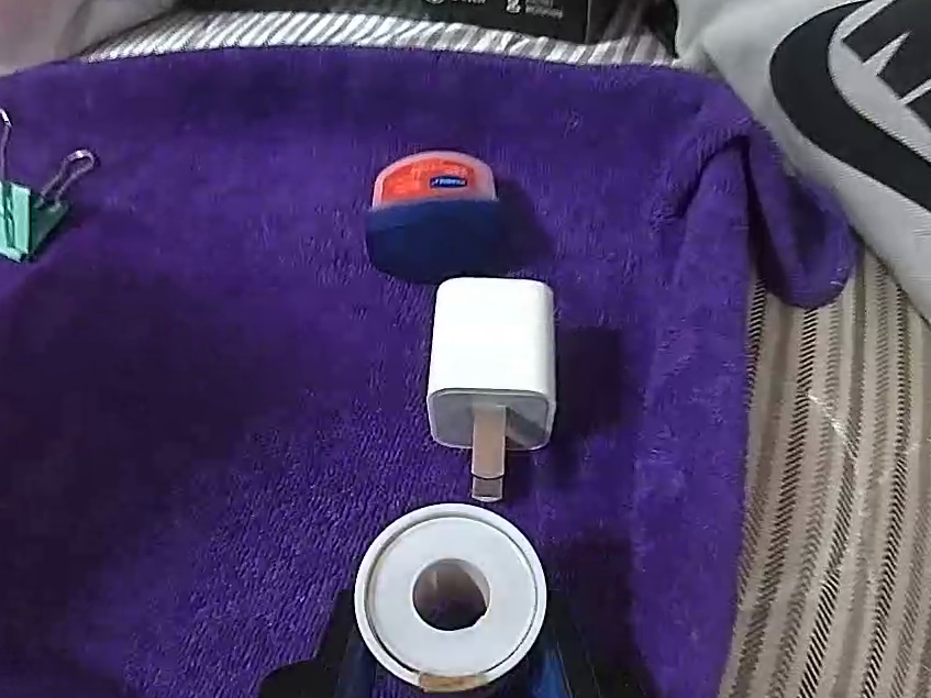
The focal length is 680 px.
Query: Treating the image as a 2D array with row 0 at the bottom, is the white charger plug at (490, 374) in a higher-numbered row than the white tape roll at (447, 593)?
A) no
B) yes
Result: B
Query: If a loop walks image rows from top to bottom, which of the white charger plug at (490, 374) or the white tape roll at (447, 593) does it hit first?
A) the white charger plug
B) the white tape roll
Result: A
